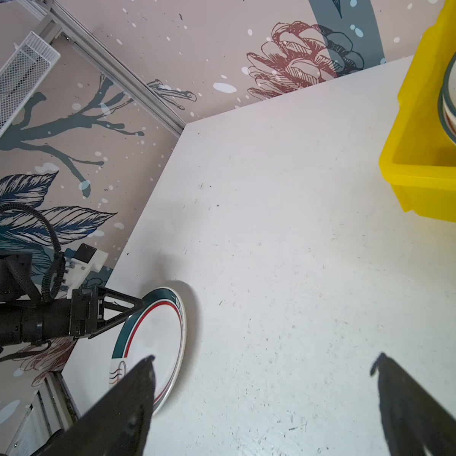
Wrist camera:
### Would panning the wrist camera slightly left bring the plate seen at <152, 333> nearer the image centre?
yes

### With the least rotation, the arm should get the plate seen at <152, 333> off the edge of the image. Should the camera yaw right or left?
right

